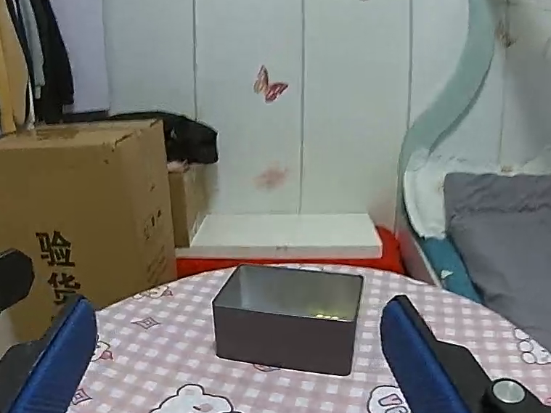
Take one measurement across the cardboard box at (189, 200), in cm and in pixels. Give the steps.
Physical span ≈ 24.4 cm
Opposite edges: (186, 166), (193, 238)
Span in pixels = √((193 - 186)² + (238 - 166)²) = 72 px
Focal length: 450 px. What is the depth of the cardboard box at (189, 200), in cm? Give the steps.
Depth = focal length × physical span / span in pixels = 450 × 24.4 / 72 = 152.5 cm
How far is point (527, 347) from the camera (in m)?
0.396
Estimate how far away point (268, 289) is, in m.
0.503
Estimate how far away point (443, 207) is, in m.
1.371
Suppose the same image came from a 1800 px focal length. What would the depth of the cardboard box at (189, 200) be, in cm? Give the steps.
Depth = focal length × physical span / span in pixels = 1800 × 24.4 / 72 = 610.0 cm
